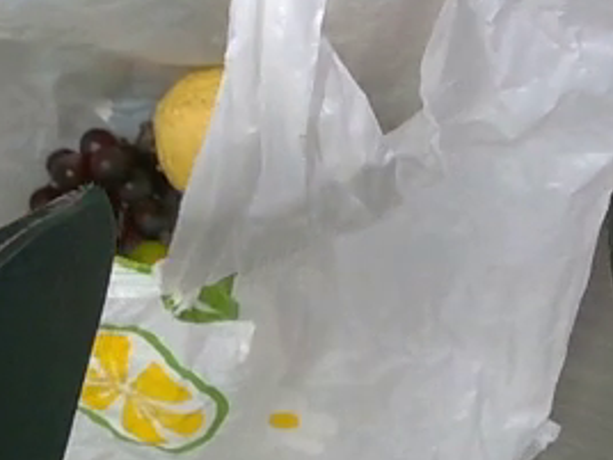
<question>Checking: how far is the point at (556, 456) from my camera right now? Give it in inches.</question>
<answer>17.7 inches</answer>
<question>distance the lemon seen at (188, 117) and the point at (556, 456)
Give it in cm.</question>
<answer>24.5 centimeters</answer>
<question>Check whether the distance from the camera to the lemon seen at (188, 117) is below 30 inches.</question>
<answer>yes</answer>
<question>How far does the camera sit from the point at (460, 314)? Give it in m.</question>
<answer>0.290 meters</answer>
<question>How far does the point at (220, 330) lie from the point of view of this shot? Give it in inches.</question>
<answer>10.5 inches</answer>
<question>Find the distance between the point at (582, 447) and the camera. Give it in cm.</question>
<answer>44.9 centimeters</answer>
